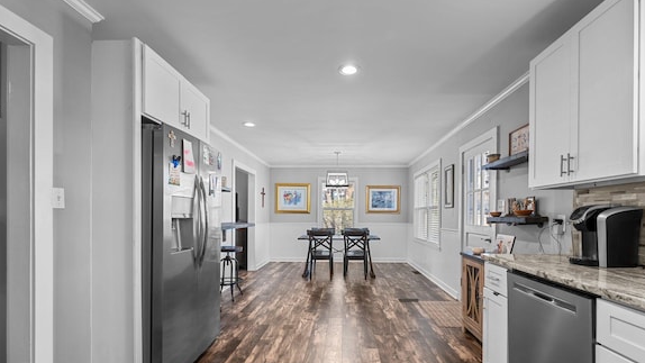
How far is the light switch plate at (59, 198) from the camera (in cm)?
184.0
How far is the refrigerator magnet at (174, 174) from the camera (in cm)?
226.1
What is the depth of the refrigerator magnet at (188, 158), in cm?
242.0
